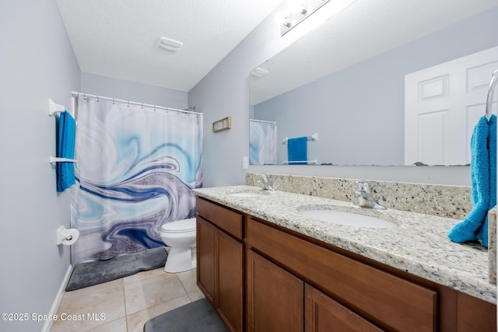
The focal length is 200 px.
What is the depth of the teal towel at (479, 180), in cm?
51.3
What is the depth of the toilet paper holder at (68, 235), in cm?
152.4
